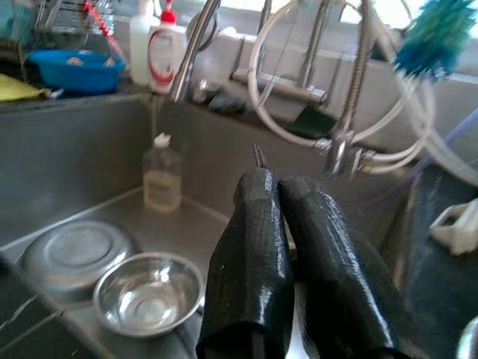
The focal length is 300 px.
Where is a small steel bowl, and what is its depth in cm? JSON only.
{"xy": [150, 293], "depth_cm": 45.8}
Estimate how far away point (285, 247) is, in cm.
6.2
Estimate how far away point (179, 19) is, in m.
0.61
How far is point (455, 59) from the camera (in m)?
0.29
